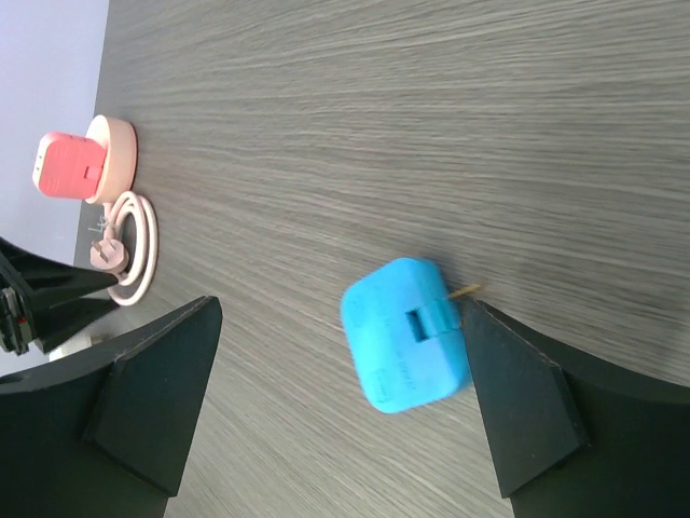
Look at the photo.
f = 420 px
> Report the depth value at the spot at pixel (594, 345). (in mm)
154 millimeters
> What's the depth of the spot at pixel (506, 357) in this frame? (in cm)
10.8 centimeters
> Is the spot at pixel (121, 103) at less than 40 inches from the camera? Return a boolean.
True
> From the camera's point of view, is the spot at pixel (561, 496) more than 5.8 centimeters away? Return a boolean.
True
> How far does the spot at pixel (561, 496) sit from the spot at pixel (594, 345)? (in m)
0.089 meters
